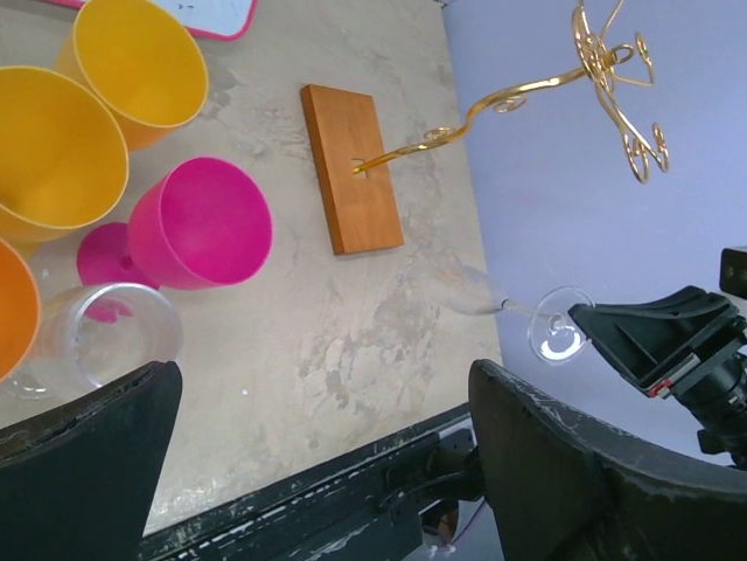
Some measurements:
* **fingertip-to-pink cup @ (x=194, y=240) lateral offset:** Left 11.3 cm
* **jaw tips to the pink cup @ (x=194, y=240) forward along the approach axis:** 21.1 cm
